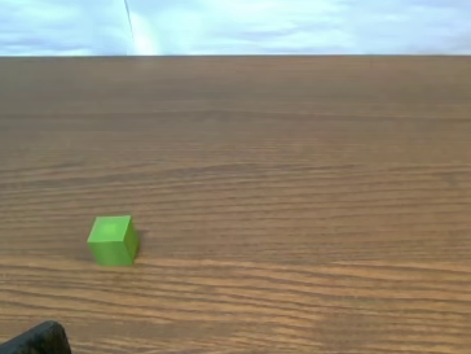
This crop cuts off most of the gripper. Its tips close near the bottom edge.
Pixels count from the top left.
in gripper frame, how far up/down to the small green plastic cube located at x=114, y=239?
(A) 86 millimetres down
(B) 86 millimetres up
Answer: A
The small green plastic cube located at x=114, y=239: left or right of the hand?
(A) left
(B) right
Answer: A
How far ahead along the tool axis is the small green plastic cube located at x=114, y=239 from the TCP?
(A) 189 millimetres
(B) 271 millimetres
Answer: A
